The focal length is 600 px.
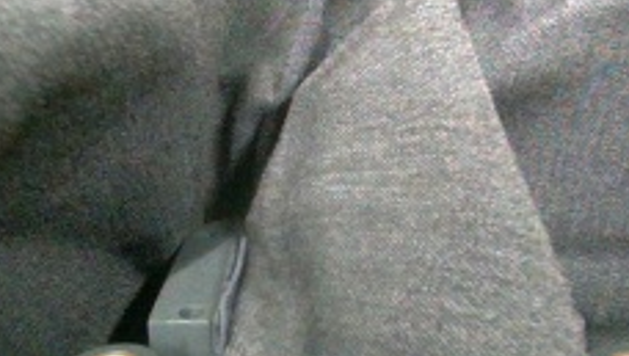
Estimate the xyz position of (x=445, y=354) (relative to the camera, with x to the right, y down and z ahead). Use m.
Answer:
(0.015, 0.020, 0.066)

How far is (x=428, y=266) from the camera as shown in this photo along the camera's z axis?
2.85 inches

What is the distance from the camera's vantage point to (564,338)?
0.068 meters

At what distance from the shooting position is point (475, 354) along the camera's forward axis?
2.60 inches

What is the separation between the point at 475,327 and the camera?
0.222ft

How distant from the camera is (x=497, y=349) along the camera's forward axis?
0.218ft

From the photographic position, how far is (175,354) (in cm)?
7.6

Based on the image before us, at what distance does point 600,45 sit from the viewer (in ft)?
0.352

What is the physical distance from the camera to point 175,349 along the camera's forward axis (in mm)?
76

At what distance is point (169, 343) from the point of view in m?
0.076

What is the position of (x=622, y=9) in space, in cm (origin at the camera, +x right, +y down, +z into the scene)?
(5.2, -2.8, 10.6)

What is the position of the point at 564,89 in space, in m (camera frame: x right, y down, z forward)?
(0.045, -0.016, 0.111)
